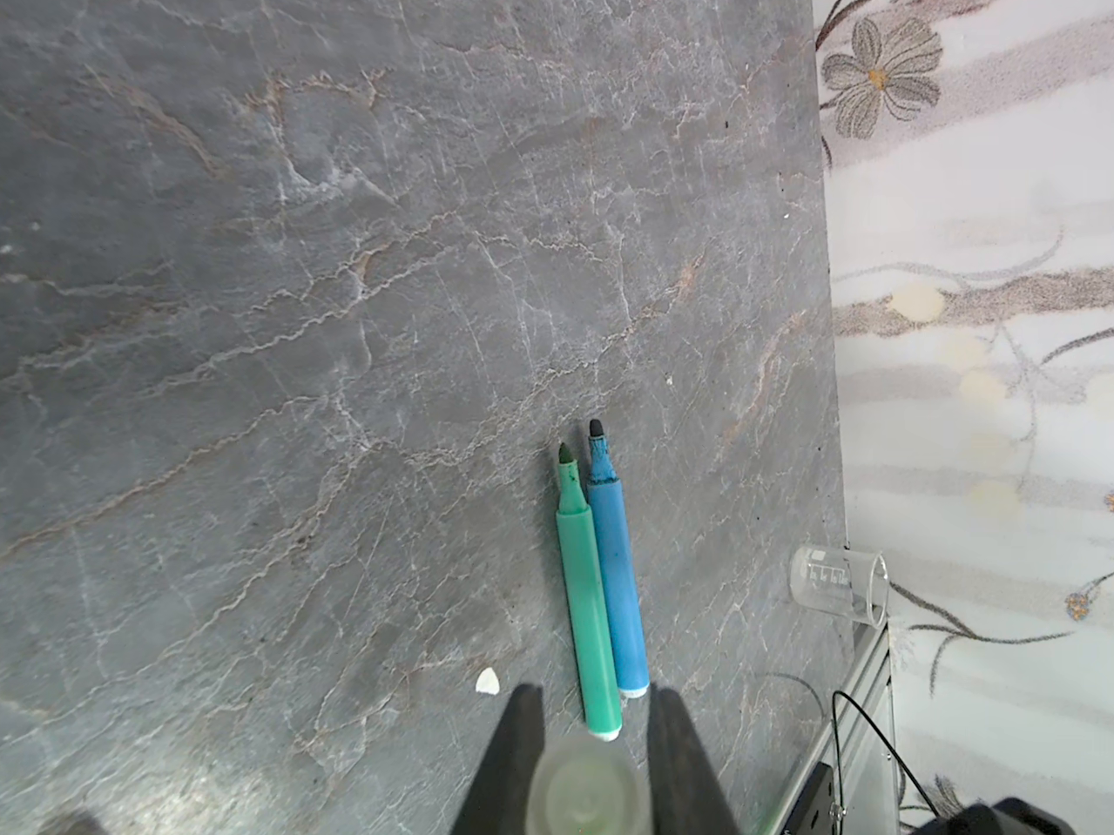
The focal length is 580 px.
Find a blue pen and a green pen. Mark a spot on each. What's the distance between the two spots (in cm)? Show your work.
Blue pen: pixel (601, 474), depth ≈ 25.1 cm
Green pen: pixel (577, 540), depth ≈ 23.7 cm
Offset in the image plane ≈ 2.5 cm
Depth offset = 25.1 − 23.7 = 1.4 cm
Distance = √(offset in the image plane² + depth offset²) = √(2.5² + 1.4²) = 2.9 cm
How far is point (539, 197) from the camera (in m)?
0.240
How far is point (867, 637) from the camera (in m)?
0.590
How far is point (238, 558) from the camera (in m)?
0.152
